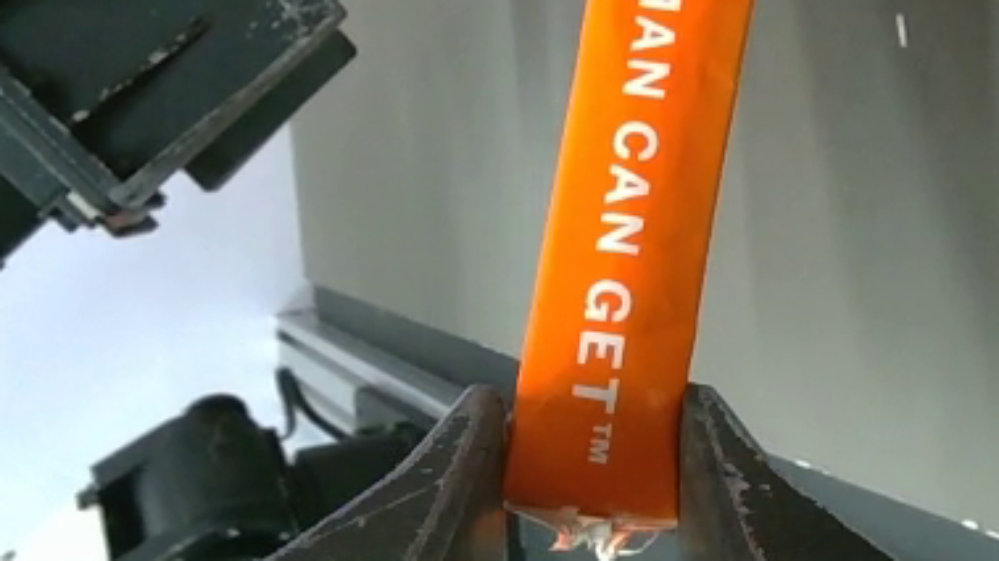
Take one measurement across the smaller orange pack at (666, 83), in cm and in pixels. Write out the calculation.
Real span: about 2.2 cm
Opposite edges: (578, 70), (737, 95)
Span in pixels = sqrt((737 - 578)^2 + (95 - 70)^2) = 161 px
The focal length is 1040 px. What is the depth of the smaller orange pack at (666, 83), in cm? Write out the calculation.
Depth = focal length * real span / span in pixels = 1040 * 2.2 / 161 = 14.2 cm
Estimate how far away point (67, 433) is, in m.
0.728
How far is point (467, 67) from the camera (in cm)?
44.9
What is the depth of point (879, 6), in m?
0.249
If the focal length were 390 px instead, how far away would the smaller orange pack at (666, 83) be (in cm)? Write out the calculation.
Depth = focal length * real span / span in pixels = 390 * 2.2 / 161 = 5.3 cm
